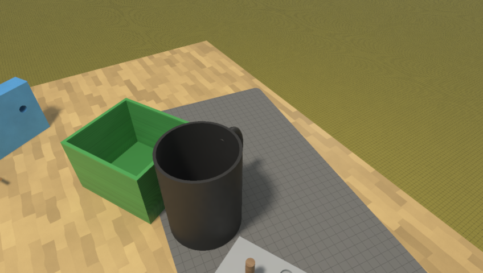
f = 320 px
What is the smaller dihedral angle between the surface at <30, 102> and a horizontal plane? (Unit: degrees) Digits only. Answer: 90
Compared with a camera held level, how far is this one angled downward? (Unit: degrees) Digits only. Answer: 42
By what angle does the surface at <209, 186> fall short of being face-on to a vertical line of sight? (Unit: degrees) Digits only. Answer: 90
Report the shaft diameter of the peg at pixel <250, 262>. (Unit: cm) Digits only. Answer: 1
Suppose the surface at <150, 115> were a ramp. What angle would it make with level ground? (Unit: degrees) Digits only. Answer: 90
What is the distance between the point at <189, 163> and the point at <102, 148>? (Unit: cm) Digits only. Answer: 13
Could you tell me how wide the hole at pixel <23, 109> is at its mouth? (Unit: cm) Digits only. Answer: 1
